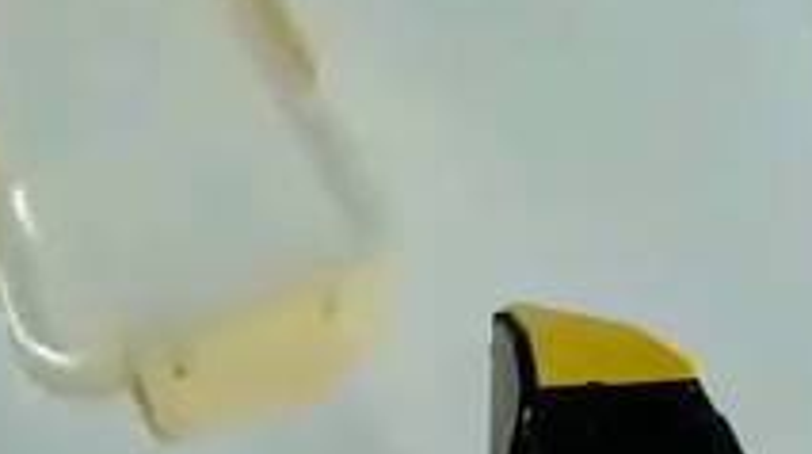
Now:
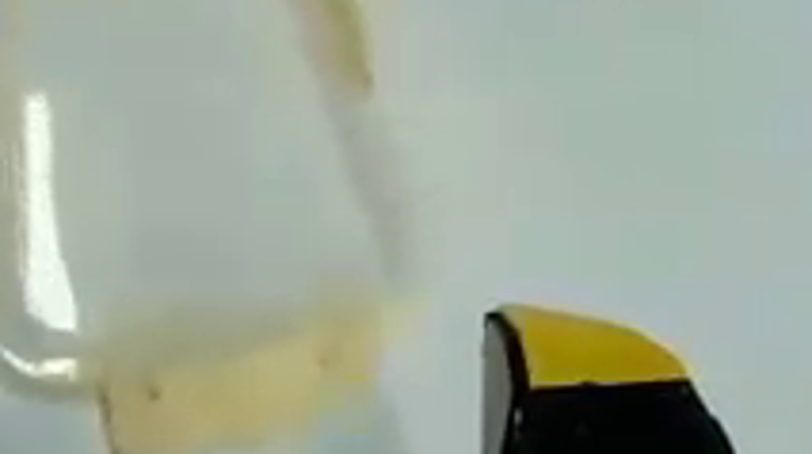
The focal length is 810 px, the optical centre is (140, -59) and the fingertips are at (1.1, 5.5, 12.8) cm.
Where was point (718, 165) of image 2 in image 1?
[652, 114]
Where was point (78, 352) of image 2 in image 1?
[99, 346]
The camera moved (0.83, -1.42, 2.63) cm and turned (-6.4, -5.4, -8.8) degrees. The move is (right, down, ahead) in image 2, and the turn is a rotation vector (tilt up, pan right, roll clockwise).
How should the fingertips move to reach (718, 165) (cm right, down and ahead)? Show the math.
Match in image 1: (652, 114)
Lens distortion: too large to triangulate
Depth ≈ 20.6 cm
Right of the camera ≈ 18.8 cm
Down from the camera ≈ 7.3 cm
From the fingertips = (right, down, depth) − fingertips = (18.8, 7.3, 20.6) − (1.1, 5.5, 12.8) = (17.7, 1.8, 7.8) cm
If I closed now, would that point be between the fingertips? no
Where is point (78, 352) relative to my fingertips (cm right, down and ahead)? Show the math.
Match in image 1: (99, 346)
Lens distortion: significant, but it mostly cancels in the depth
Without the rotation = (99, 346) rotated by (6.4, 5.4, 8.8) degrees = (124, 233)
Parallax in y = 233 − 352 = -119 px
Pixels from centre = 233 − (-59) = 292 px
Depth = (focal length × move down − pixels from centre × move ahead) / parallax = (810 × (-1.42) − 292 × 2.63) / (-119) = (-1150.2 − 767.96) / (-119) = -1918.16 / (-119) = 16.1 cm
Right of the camera ≈ -1.4 cm
Down from the camera ≈ 9.0 cm
From the fingertips = (right, down, depth) − fingertips = (-1.4, 9.0, 16.1) − (1.1, 5.5, 12.8) = (-2.5, 3.5, 3.3) cm
If I closed now, would that point be between the fingertips? no
